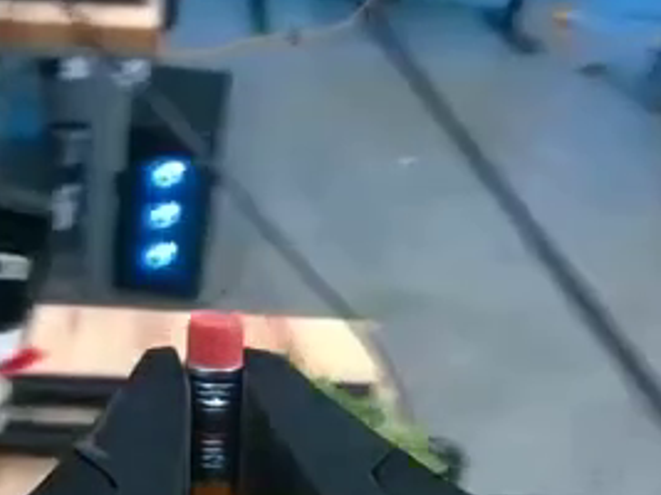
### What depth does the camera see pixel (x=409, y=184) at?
2.90 m

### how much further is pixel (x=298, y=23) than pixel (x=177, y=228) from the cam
2.20 m

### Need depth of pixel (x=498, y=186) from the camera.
2.99 m

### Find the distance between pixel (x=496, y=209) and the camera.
2.86 m

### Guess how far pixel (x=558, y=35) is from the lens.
4.52 m

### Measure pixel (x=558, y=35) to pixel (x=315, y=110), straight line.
1.80 m

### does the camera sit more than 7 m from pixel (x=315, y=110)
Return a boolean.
false

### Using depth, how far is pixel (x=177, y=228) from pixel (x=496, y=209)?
1.28 m

